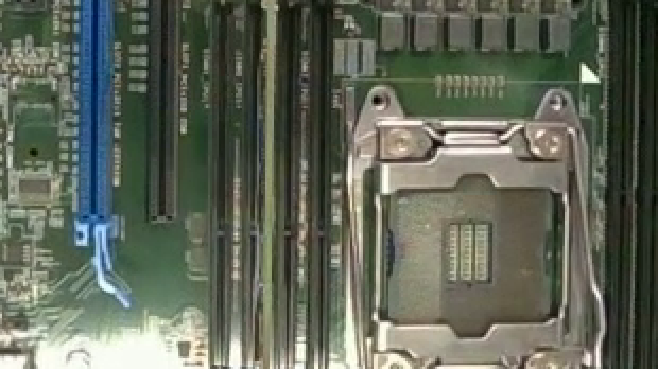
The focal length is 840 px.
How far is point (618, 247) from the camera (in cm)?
25.8
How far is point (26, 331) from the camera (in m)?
0.26
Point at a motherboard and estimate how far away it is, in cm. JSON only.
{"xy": [124, 92], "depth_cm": 25.7}
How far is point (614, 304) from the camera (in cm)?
25.8
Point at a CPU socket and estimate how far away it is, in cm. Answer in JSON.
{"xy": [472, 283], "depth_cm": 25.8}
